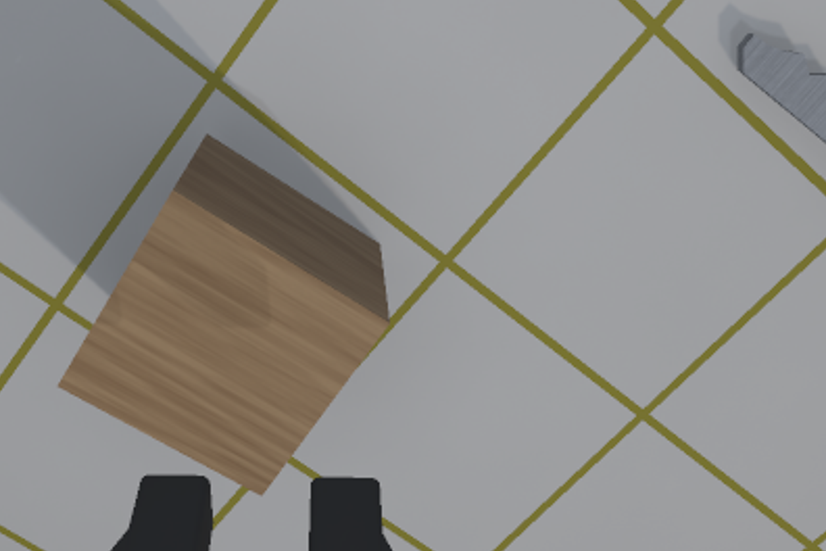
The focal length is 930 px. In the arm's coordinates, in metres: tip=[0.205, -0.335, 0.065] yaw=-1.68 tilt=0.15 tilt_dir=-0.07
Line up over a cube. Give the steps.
Cube: at (234, 320)
Spot straight below the gripper: (274, 405)
Error right in the image ≈ -0.006 m
Error up in the image ≈ 0.015 m
Image right, in the arm's axes = (cos(yaw), sin(yaw)) = (cos(-1.68), sin(-1.68)) = (-0.109, -0.994)
Image up, in the arm's axes = (-sin(yaw), cos(yaw)) = (0.994, -0.109)
Move = error right · image right + error up · image up = -0.006 · (-0.109, -0.994) + 0.015 · (0.994, -0.109) = (0.016, 0.004) m
New position = tip + move = (0.205, -0.335) + (0.016, 0.004) = (0.221, -0.331) m
Length of the move = √(0.016² + 0.004²) = 0.016 m
Lined up to begin with (within 0.02 m)? 0.016 < 0.02, so yes
